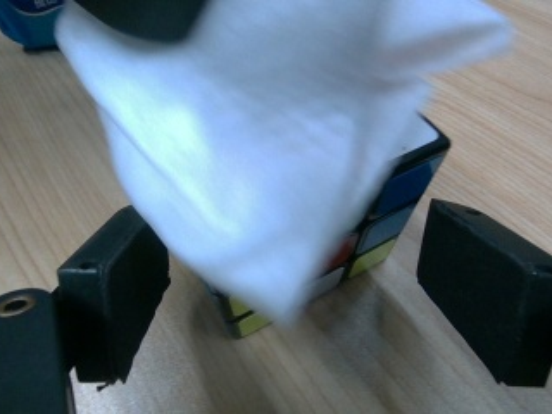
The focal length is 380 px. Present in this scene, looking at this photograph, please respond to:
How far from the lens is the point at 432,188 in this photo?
0.140 metres

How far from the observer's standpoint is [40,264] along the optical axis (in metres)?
0.122

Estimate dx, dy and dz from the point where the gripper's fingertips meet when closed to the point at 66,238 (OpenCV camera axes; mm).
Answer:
(-76, 5, 15)

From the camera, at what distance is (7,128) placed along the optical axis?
0.158 meters

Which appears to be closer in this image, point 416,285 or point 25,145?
point 416,285

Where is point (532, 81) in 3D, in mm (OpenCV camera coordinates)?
(114, -56, 173)

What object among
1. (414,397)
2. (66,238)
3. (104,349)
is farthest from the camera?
(66,238)

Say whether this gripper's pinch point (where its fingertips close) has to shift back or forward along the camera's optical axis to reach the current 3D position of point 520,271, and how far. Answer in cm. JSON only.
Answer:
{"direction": "back", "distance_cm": 4.6}

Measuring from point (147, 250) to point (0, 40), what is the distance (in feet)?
0.647

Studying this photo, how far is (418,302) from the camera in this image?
0.116 meters

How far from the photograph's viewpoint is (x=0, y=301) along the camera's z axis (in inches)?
2.43

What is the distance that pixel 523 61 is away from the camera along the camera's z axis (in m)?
0.181

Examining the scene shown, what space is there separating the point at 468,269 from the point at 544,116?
0.120 m

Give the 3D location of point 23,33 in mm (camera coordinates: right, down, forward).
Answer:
(-124, -85, 176)

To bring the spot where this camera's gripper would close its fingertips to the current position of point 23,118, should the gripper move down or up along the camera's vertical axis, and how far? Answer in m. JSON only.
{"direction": "up", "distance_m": 0.046}

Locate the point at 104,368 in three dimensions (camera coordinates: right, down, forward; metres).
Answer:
(-0.031, 0.029, 0.066)

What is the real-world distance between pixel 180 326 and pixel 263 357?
2.6 cm

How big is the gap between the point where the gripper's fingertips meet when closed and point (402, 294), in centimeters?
4.2

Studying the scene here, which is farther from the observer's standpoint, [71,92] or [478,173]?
[71,92]

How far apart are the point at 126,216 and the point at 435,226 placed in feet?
0.231

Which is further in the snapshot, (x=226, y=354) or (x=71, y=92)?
(x=71, y=92)

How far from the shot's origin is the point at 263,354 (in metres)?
0.107

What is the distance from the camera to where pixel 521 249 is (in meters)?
0.071

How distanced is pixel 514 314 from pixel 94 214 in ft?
0.417

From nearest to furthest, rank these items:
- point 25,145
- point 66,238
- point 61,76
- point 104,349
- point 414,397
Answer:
point 104,349
point 414,397
point 66,238
point 25,145
point 61,76

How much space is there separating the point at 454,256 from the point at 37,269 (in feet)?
0.409

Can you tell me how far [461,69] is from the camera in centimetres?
17.7
